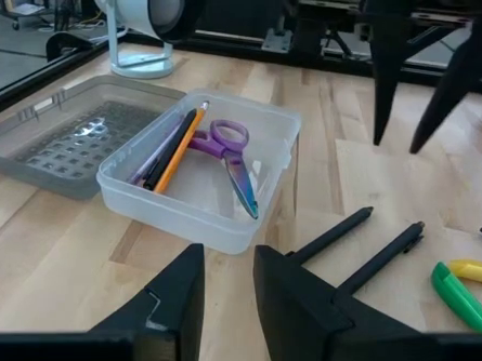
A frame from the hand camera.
> Looking at a transparency of this image from its reverse side, is the lilac pen at (141, 171) to the left or right?
a. left b. right
b
> Would pushing the orange pencil at (163, 184) toward the gripper mean moving it rightward in the camera's view?
a. yes b. no
a
> To tow the lilac pen at (141, 171) further from the centre of the photo, which side of it should the rope be tied to, right or left?
a. right b. left
b
